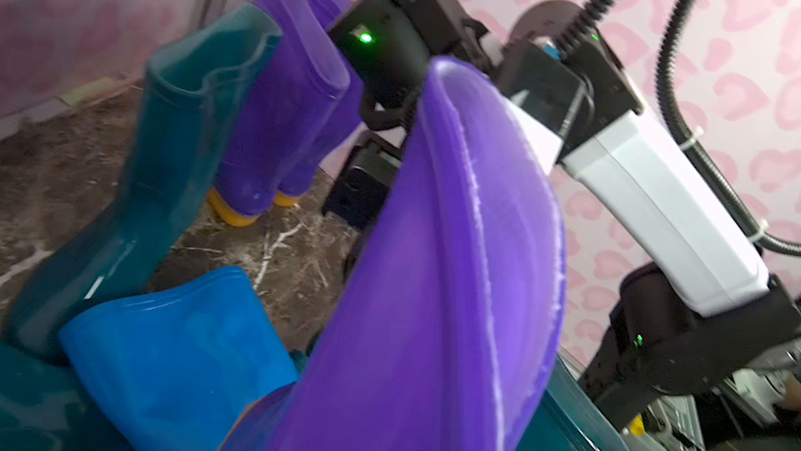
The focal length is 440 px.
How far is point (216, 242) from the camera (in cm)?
57.4
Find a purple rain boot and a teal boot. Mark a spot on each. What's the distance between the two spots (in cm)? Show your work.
Purple rain boot: at (298, 90), depth ≈ 45.0 cm
Teal boot: at (202, 74), depth ≈ 34.5 cm
Difference in the image plane ≈ 5.0 cm
Depth difference = 45.0 - 34.5 = 10.5 cm
Straight-line distance = sqrt(difference in the image plane^2 + depth difference^2) = sqrt(5.0^2 + 10.5^2) = 11.6 cm
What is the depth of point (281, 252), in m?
0.62
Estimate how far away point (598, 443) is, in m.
0.38
